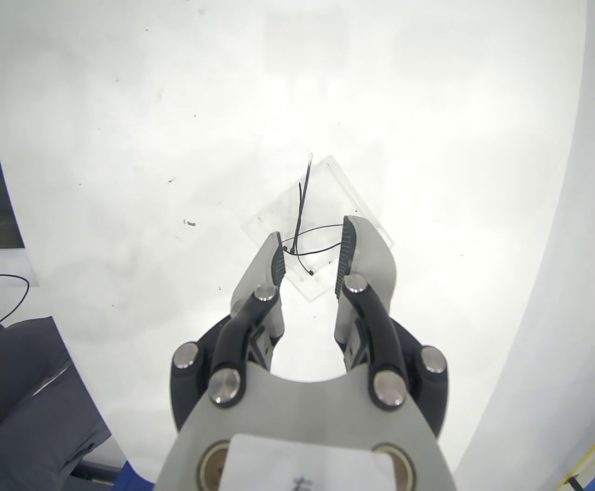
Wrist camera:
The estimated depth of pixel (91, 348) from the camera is 26.5 centimeters.
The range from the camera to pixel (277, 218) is 21.6 centimeters.
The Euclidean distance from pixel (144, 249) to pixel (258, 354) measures 21.5 centimeters.
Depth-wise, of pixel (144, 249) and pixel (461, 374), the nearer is pixel (144, 249).
